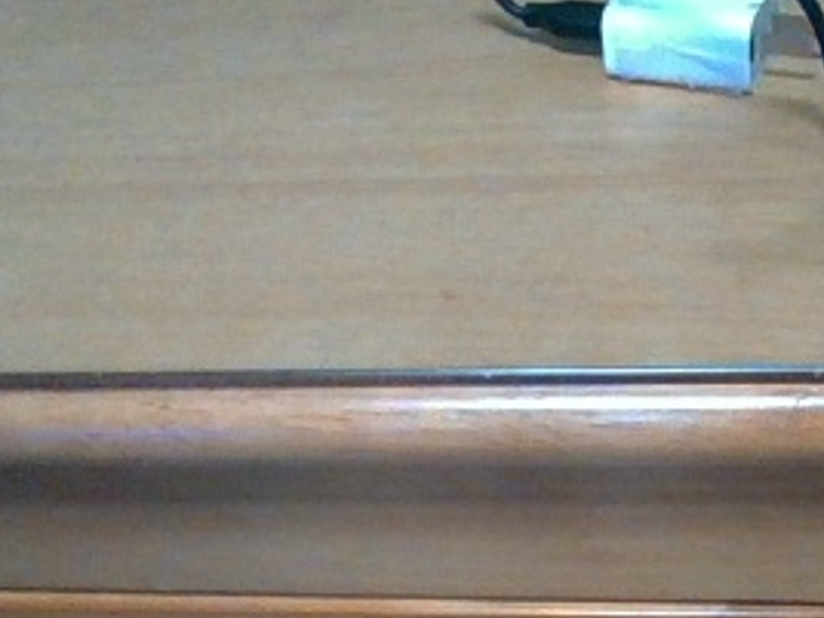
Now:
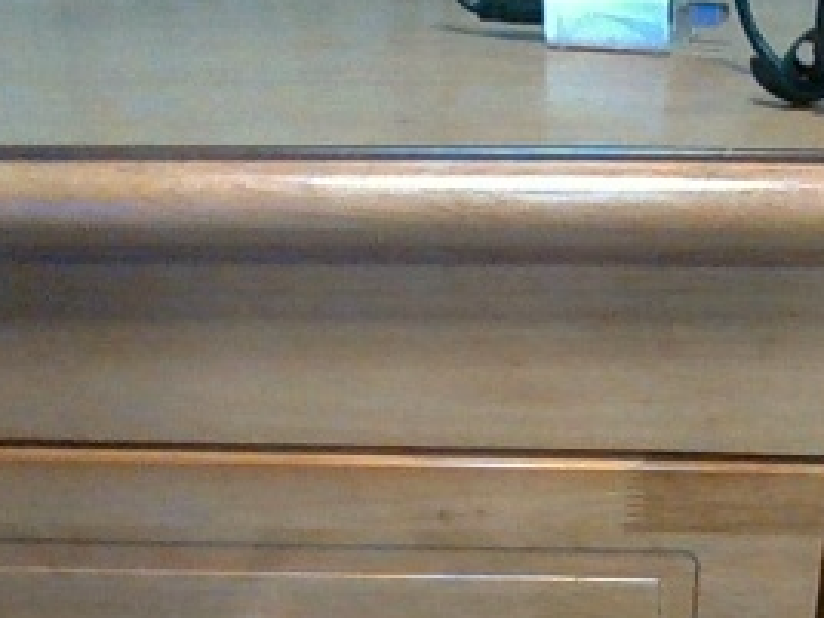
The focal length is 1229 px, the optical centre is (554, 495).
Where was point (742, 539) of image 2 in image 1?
out of view
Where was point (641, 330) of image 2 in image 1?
[722, 510]
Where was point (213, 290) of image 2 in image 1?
[264, 482]
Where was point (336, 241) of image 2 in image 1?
[388, 461]
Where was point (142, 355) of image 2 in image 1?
[200, 530]
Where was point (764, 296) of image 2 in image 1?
out of view
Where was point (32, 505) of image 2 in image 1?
out of view
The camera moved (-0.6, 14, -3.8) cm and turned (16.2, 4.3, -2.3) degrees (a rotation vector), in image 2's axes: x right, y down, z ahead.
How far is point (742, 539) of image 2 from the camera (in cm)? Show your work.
Same point in image 1: out of view, so can't triangulate
Depth ≈ 37.7 cm
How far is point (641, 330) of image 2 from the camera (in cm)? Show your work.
Same point in image 1: (722, 510)
Lens distortion: small
Corrected for the turn = (722, 510) rotated by (-16.2, -4.3, 2.3) degrees = (626, 872)
Shift in y = 872 − 330 = 542 px
Pixels from centre = 872 − 495 = 377 px
Depth = (focal length × move down − pixels from centre × move ahead) ÷ shift = (1229 × 14 − 377 × (-3.8)) ÷ 542 = (17206 − (-1432.6)) ÷ 542 = 18638.6 ÷ 542 = 34.4 cm
